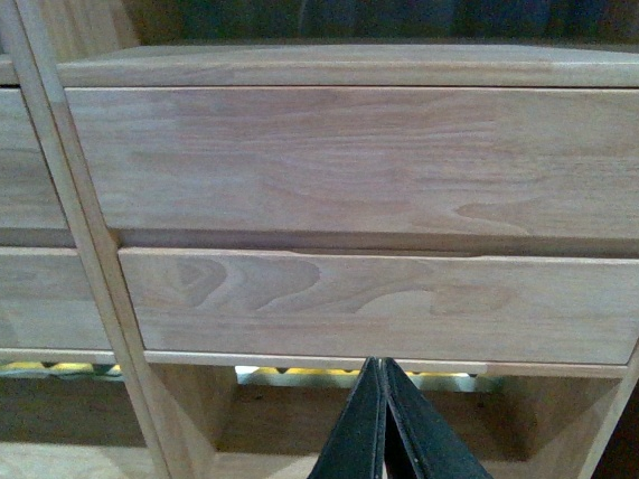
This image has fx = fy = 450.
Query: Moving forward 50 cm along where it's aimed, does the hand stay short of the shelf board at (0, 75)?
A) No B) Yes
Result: A
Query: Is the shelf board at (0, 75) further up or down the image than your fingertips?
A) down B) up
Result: B
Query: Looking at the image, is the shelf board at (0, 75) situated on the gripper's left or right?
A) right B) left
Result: B
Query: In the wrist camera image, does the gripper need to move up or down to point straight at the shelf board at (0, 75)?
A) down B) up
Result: B
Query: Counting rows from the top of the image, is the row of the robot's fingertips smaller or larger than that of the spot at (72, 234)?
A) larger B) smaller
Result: A
